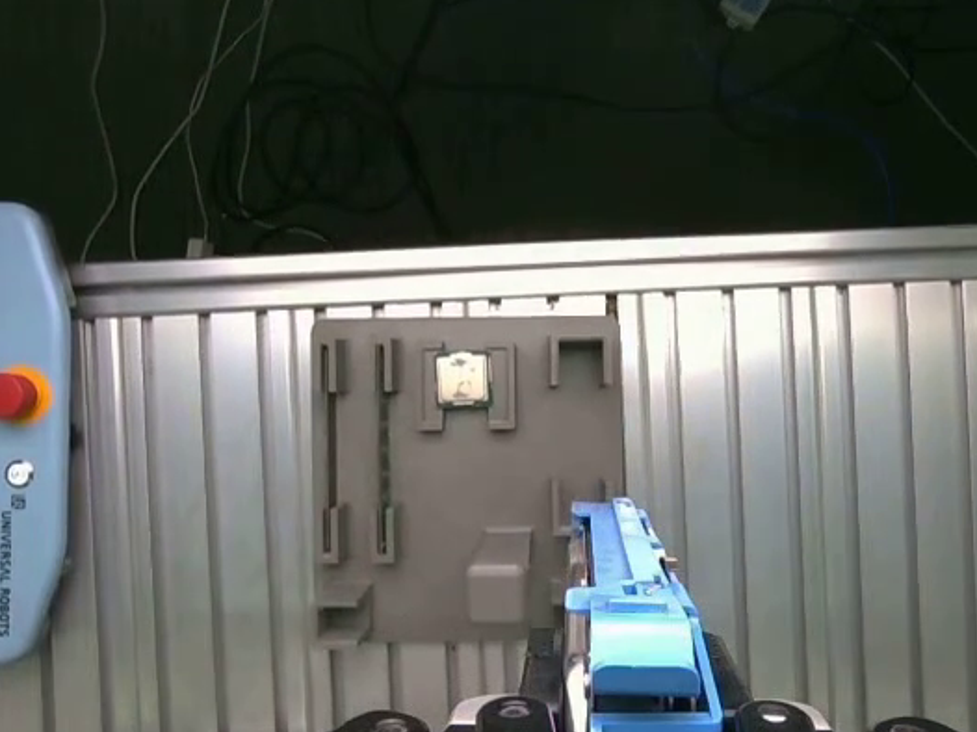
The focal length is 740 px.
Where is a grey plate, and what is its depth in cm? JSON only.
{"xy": [465, 476], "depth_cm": 49.3}
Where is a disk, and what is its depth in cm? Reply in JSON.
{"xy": [615, 560], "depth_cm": 16.5}
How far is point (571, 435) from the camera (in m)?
0.49
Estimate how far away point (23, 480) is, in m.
0.46
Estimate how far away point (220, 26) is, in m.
1.33
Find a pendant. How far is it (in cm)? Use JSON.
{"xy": [12, 433], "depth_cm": 46.2}
